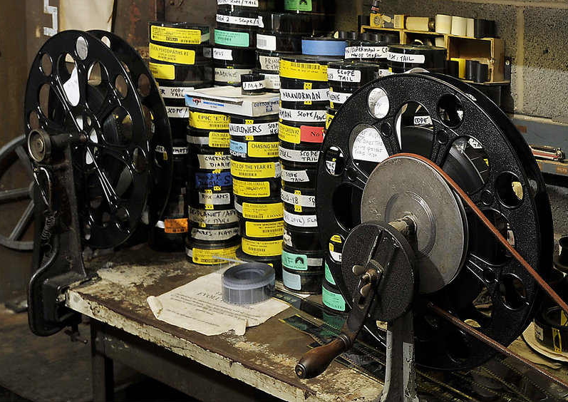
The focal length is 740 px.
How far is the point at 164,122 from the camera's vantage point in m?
1.89

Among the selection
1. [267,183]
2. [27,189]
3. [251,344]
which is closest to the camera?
[251,344]

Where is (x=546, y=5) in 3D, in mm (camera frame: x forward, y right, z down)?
(1941, 686, -512)

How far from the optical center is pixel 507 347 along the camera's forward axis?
138cm

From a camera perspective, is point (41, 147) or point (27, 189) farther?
point (27, 189)

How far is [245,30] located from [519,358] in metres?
1.27

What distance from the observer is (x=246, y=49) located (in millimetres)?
2115

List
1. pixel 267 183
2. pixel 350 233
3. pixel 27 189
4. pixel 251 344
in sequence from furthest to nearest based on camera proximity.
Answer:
pixel 27 189 → pixel 267 183 → pixel 251 344 → pixel 350 233

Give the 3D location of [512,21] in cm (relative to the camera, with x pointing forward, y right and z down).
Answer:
(201, 62, -49)

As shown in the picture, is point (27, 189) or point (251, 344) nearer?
point (251, 344)

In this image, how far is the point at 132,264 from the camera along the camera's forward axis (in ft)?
6.84

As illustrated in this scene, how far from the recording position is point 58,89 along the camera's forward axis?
1927mm

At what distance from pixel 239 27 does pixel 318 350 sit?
118 cm

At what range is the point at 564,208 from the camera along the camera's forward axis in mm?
1982

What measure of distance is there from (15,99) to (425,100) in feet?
6.57

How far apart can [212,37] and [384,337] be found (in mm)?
1401

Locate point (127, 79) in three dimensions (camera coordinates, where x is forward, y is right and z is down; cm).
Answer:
(176, -37, -29)

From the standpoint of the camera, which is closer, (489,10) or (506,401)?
(506,401)

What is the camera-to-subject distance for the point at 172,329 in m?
1.70

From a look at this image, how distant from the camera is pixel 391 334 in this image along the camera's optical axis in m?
1.30

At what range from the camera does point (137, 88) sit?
1.79 m

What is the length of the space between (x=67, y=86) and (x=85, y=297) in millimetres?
544

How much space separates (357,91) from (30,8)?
1.80 metres
